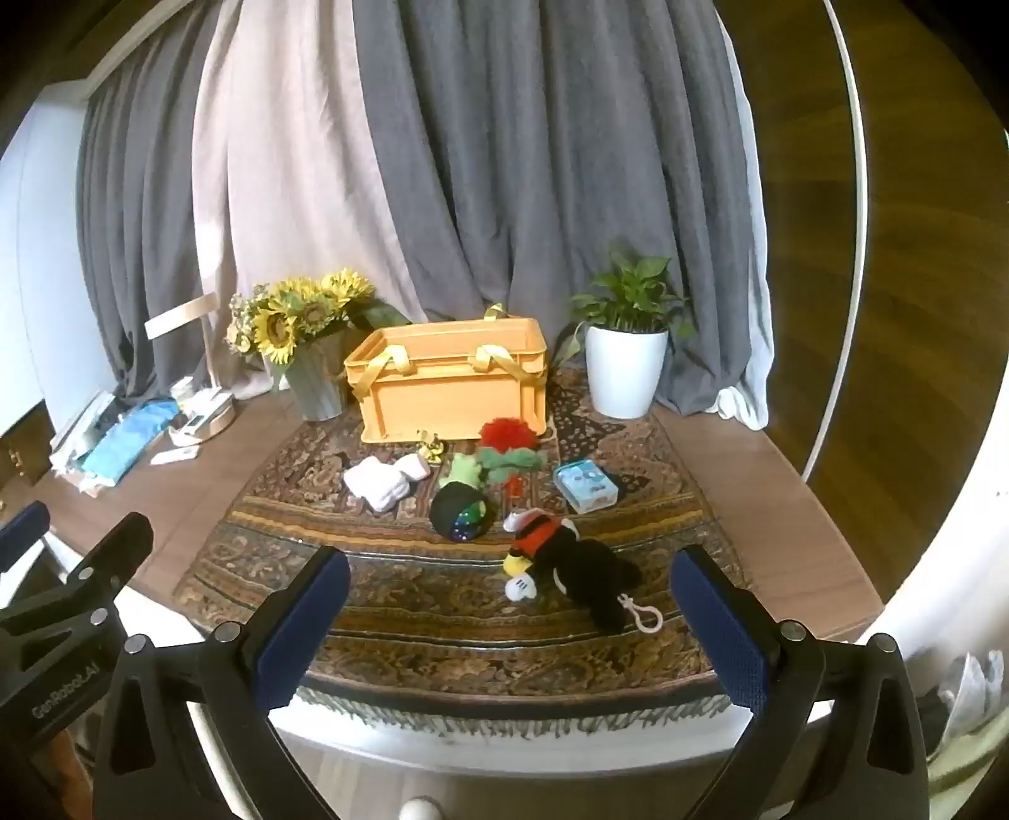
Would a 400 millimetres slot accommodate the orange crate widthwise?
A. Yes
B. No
A.
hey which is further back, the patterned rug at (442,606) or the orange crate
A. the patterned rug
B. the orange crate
B.
